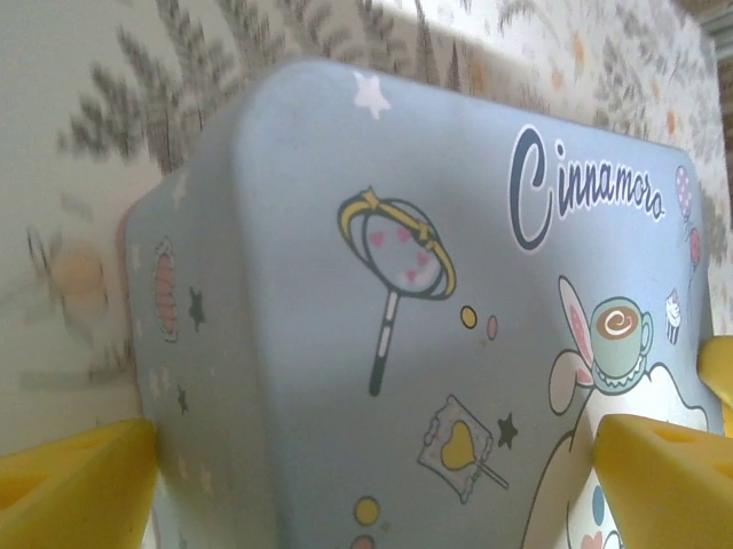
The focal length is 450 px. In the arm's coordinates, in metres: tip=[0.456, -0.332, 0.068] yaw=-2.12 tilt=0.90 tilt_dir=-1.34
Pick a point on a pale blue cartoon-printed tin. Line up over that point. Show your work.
Pale blue cartoon-printed tin: at (403, 286)
Spot straight below the gripper: (379, 438)
Offset right in the picture ≈ -0.020 m, ignoring height (the point only appears right of the landing spot because of the viewpoint)
Offset up in the picture ≈ 0.029 m
Picture right, in the arm's axes = (cos(yaw), sin(yaw)) = (cos(-2.12), sin(-2.12)) = (-0.522, -0.853)
Picture up, in the arm's axes = (-sin(yaw), cos(yaw)) = (0.853, -0.522)
Move = offset right · picture right + offset up · picture up = -0.020 · (-0.522, -0.853) + 0.029 · (0.853, -0.522) = (0.035, 0.002) m
Goal = tip + move = (0.456, -0.332) + (0.035, 0.002) = (0.491, -0.330) m
Distance to move = √(0.035² + 0.002²) = 0.035 m
Already lined up (within 0.02 m)? 0.035 ≥ 0.02, so no
